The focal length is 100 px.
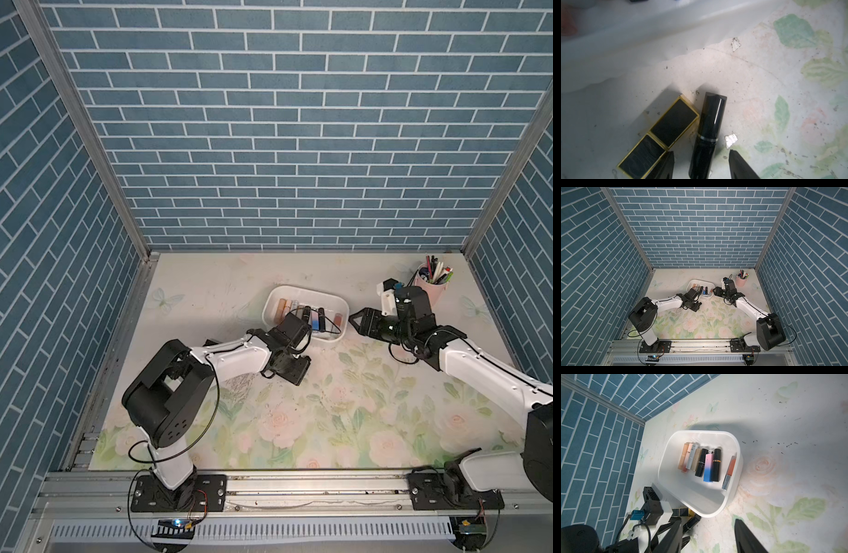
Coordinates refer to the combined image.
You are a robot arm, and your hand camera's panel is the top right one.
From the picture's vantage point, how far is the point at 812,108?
11.3cm

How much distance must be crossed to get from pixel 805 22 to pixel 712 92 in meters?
0.12

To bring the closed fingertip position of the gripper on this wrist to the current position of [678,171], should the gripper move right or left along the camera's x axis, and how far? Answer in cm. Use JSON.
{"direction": "left", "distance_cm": 2.4}

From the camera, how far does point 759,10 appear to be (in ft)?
0.32

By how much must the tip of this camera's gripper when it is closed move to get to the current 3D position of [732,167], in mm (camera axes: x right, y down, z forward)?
(26, 6, -10)

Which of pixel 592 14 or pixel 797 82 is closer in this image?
pixel 592 14

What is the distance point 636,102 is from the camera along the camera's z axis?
0.10 meters

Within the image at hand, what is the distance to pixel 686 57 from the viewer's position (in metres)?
0.10

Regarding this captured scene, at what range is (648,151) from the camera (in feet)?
0.27

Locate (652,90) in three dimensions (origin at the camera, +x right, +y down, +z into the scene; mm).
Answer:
(-47, -5, 97)

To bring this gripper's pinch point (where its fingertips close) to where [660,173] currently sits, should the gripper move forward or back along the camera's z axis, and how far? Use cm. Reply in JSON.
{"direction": "back", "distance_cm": 3.0}

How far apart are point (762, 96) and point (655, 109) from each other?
11.1 cm

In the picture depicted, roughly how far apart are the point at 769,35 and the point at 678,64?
0.10 meters

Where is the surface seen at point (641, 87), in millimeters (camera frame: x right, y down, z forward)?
(-57, -7, 96)

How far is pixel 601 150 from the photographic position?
97mm

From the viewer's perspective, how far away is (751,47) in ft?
0.33

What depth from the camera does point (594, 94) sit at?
93 millimetres

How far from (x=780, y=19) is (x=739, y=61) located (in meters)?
0.06

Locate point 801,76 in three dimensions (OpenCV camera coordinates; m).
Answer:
(0.109, -0.020, 0.108)

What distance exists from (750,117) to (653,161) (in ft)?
0.33

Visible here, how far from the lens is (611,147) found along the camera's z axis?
0.10 meters

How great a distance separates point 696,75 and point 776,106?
9.2 cm

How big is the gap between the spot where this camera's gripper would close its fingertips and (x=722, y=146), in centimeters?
2.6
